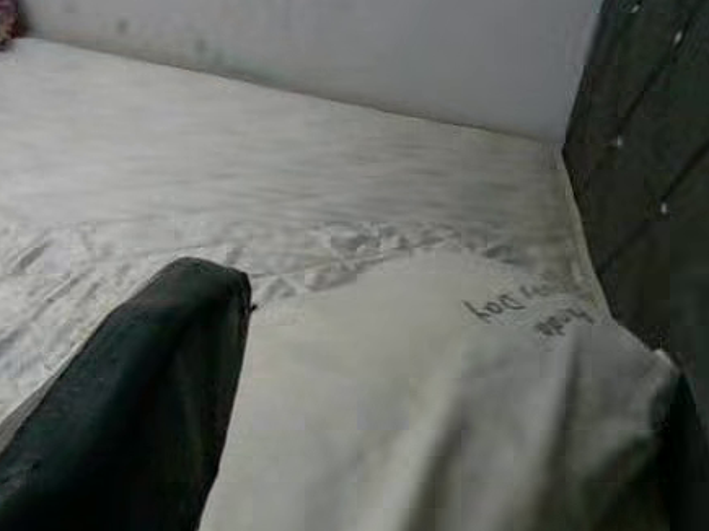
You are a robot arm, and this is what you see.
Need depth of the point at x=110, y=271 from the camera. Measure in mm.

Its depth is about 787mm.

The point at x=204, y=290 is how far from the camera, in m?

0.087m.

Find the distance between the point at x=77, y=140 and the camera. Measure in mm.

Roughly 1072mm from the viewpoint.

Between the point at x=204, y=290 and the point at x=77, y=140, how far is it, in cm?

About 108.5cm apart.

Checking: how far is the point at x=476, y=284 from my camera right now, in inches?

Roughly 22.4in from the viewpoint.

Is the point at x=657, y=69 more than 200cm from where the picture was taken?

no

